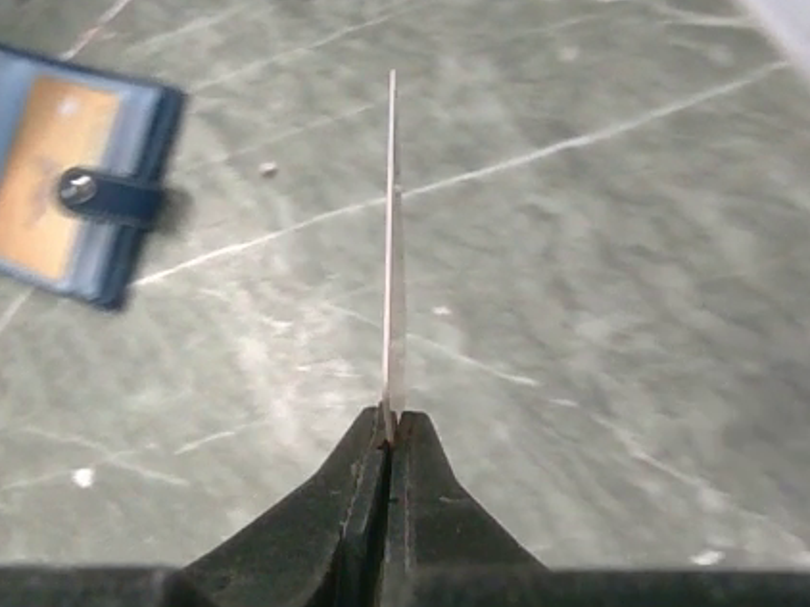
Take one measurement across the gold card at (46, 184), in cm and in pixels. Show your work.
Actual span ≈ 8.8 cm
Opposite edges: (21, 268), (78, 82)
Span in pixels = sqrt((78 - 21)^2 + (268 - 82)^2) = 195 px
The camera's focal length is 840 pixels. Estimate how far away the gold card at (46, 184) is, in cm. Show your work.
Distance from the camera = focal length * actual span / span in pixels = 840 * 8.8 / 195 = 37.9 cm
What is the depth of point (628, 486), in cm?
29.5
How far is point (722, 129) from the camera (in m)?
0.293
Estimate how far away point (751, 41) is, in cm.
29.2
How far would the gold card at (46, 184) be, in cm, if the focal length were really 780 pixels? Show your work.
Distance from the camera = focal length * actual span / span in pixels = 780 * 8.8 / 195 = 35.2 cm
